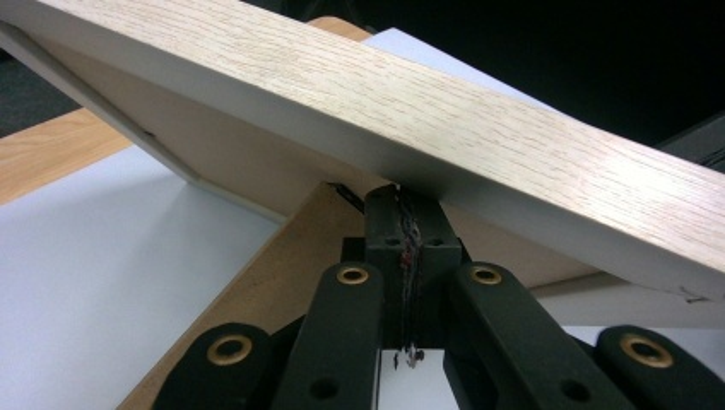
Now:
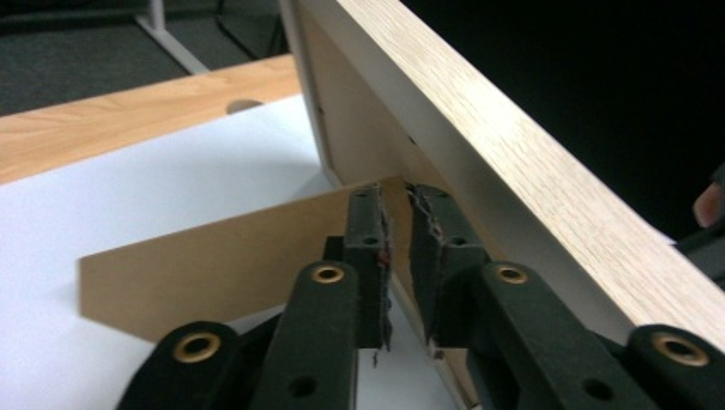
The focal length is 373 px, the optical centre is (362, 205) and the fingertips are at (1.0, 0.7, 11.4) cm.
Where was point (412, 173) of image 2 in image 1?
[335, 175]
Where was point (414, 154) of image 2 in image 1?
[326, 160]
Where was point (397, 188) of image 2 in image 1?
[328, 192]
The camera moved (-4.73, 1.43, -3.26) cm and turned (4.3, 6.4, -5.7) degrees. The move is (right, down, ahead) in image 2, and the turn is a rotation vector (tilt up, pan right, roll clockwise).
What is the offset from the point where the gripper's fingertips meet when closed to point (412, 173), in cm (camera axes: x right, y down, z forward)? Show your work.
In image 1: (335, 175)
Lens distortion: small
Without the rotation = (335, 175) rotated by (-4.3, -6.4, 5.7) degrees = (295, 198)
Disparity in x = 295 - 412 = -117 px
Pixels from centre = 295 - 362 = -67 px
Depth = (focal length · move right - pixels from centre · move ahead) / disparity = (373 · (-4.73) - (-67) · (-3.26)) / (-117) = (-1764.29 - 218.42) / (-117) = -1982.71 / (-117) = 16.9 cm
Right of the camera = (x - centre x) · depth / focal length = (412 - 362) · 16.9 / 373 = 2.3 cm
Down from the camera = (y - centre y) · depth / focal length = (173 - 205) · 16.9 / 373 = -1.4 cm
From the fingertips = (right, down, depth) - fingertips = (2.3, -1.4, 16.9) - (1.0, 0.7, 11.4) = (1.3, -2.1, 5.5) cm
Is that point where the fingertips would close? no
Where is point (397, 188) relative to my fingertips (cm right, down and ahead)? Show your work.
In image 1: (328, 192)
Lens distortion: small
Without the rotation = (328, 192) rotated by (-4.3, -6.4, 5.7) degrees = (286, 215)
Disparity in x = 286 - 397 = -111 px
Pixels from centre = 286 - 362 = -76 px
Depth = (focal length · move right - pixels from centre · move ahead) / disparity = (373 · (-4.73) - (-76) · (-3.26)) / (-111) = (-1764.29 - 247.76) / (-111) = -2012.05 / (-111) = 18.1 cm
Right of the camera = (x - centre x) · depth / focal length = (397 - 362) · 18.1 / 373 = 1.7 cm
Down from the camera = (y - centre y) · depth / focal length = (188 - 205) · 18.1 / 373 = -0.8 cm
From the fingertips = (right, down, depth) - fingertips = (1.7, -0.8, 18.1) - (1.0, 0.7, 11.4) = (0.7, -1.5, 6.7) cm
Is that point where the fingertips would close? no
